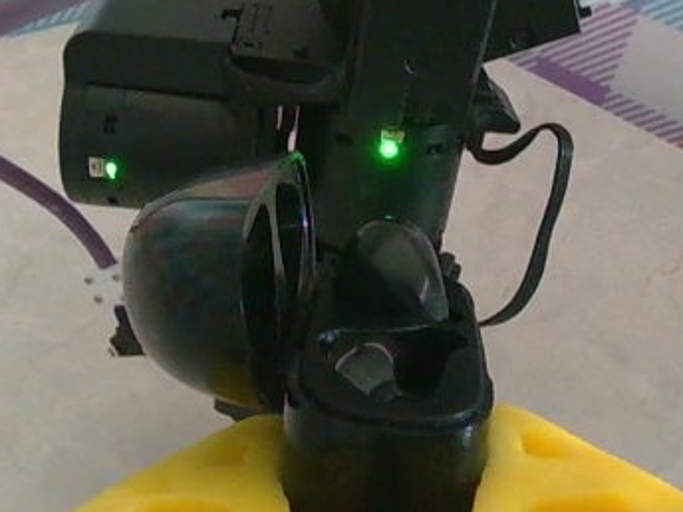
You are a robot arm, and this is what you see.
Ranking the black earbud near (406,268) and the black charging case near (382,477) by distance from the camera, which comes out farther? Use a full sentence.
Looking at the black earbud near (406,268) and the black charging case near (382,477), the one further back is the black earbud.
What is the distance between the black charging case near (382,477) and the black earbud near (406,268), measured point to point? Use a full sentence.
Measured point to point, the black charging case near (382,477) and the black earbud near (406,268) are 0.03 m apart.
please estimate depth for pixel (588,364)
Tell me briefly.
Pixel (588,364) appears at a camera distance of 0.48 m.
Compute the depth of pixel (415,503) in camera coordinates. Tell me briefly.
The distance from the camera to pixel (415,503) is 0.07 m.
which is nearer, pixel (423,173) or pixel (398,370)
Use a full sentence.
In the comparison between pixel (423,173) and pixel (398,370), the closer to the camera is pixel (398,370).
